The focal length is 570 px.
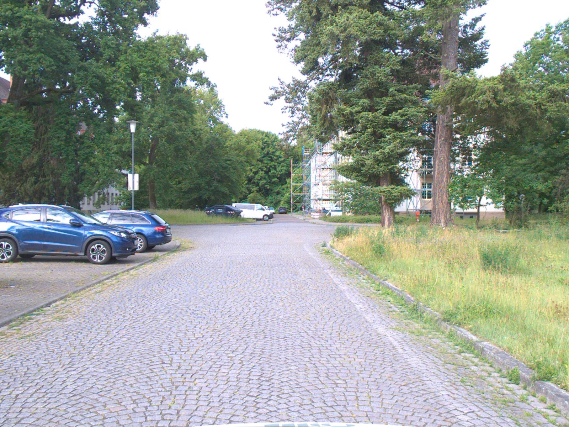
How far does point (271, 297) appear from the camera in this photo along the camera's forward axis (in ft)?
32.5

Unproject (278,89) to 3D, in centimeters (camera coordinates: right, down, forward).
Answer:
(-36, -682, 3309)

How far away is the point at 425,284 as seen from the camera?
10.6 metres

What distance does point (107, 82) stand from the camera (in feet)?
114

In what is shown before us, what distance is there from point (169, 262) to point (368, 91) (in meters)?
15.4

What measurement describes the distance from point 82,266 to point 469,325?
37.3ft

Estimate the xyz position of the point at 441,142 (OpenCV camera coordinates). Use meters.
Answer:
(7.56, -3.28, 27.79)

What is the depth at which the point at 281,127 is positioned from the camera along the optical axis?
32.6 m

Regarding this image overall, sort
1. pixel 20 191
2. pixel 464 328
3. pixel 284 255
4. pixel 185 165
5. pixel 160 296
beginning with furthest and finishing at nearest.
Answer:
pixel 185 165 > pixel 20 191 > pixel 284 255 > pixel 160 296 > pixel 464 328

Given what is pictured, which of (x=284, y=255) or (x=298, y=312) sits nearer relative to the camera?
(x=298, y=312)

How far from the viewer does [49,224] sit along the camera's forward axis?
1604 centimetres

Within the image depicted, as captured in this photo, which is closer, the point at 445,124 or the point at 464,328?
the point at 464,328

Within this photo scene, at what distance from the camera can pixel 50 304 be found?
9.61 m

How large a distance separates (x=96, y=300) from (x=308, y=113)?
2252 cm

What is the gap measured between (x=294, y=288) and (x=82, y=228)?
7.74m

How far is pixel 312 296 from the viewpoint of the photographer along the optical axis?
10.4 m

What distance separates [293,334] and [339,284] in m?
5.15

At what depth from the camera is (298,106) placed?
33.8m

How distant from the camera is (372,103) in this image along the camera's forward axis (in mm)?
28365

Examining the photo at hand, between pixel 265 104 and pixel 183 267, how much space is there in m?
19.6

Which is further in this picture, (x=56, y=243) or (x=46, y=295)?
(x=56, y=243)

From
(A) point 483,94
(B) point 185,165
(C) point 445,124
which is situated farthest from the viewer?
(B) point 185,165

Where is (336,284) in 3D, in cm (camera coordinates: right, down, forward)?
(110, 142, 1208)
